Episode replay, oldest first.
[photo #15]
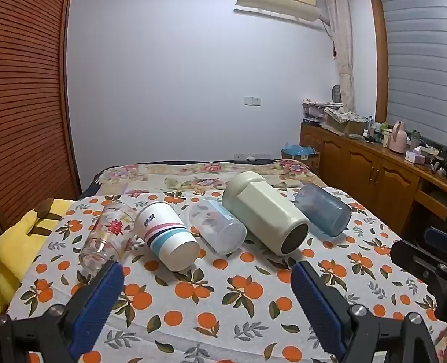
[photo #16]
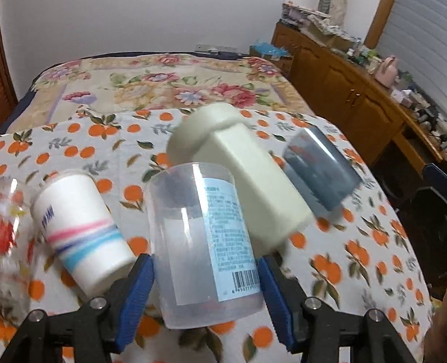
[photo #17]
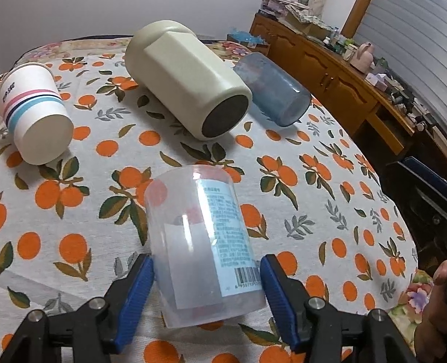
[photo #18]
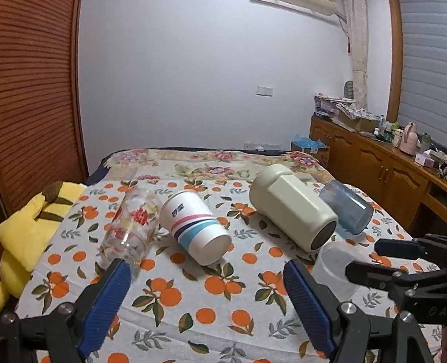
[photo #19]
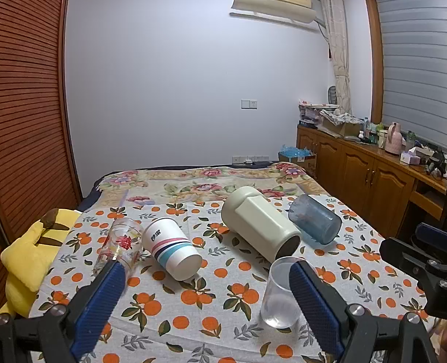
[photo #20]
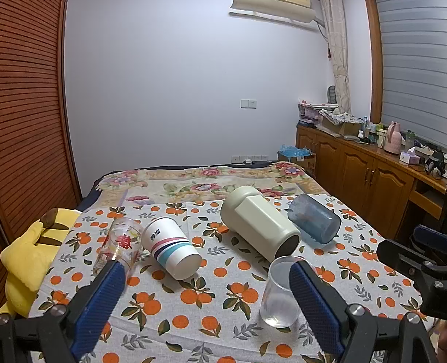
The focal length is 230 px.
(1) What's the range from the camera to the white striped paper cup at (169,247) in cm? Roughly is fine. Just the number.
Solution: 30
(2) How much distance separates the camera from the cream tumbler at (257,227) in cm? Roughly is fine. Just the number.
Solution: 34
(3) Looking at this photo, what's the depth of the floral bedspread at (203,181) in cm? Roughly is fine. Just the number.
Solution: 135
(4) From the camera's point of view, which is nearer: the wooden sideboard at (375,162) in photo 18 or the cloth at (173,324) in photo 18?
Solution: cloth
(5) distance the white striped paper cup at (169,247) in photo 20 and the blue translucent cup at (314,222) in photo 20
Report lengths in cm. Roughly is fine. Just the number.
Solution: 26
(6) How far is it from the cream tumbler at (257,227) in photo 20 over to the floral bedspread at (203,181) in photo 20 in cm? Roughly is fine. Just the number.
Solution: 102
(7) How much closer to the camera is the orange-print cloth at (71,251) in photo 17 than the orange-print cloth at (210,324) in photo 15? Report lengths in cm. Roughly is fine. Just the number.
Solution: 8
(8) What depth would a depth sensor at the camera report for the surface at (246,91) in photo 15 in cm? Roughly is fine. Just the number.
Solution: 213
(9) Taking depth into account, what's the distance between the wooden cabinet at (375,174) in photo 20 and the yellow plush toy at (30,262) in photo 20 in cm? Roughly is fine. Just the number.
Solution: 186
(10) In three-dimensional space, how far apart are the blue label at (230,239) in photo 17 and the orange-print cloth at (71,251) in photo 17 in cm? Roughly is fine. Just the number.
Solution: 10
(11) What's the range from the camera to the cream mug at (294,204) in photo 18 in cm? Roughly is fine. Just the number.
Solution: 30
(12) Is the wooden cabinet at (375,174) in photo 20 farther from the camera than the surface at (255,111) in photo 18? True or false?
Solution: false
